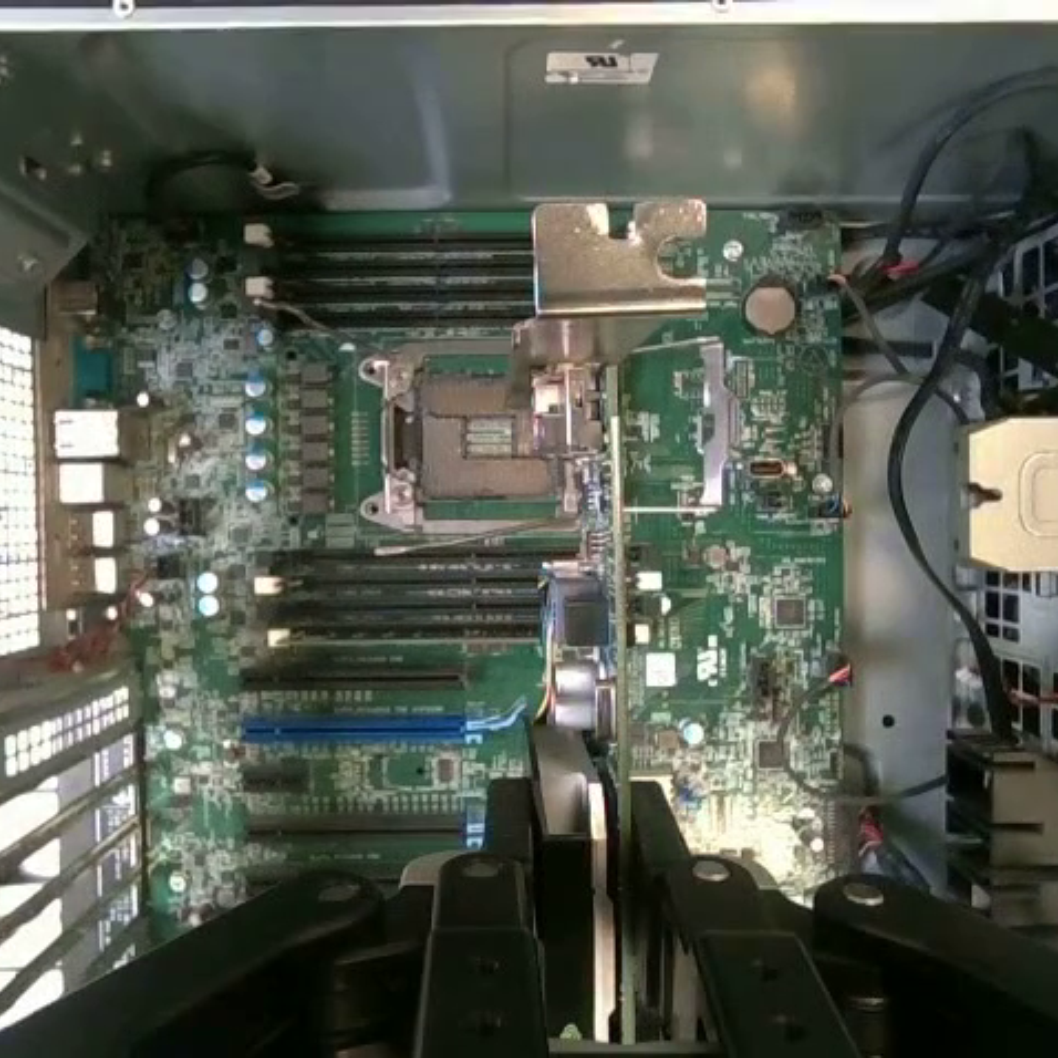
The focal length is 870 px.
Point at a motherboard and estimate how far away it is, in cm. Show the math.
Location: (415, 543)
Edges: (134, 579), (839, 551)
Apparent size = sqrt((839 - 134)**2 + (579 - 551)**2) = 706 px
True size ~ 27.8 cm
Distance from the camera = focal length * true size / apparent size = 870 * 27.8 / 706 = 34.3 cm
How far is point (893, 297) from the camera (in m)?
0.348
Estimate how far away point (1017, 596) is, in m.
0.330
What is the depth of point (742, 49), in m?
0.224
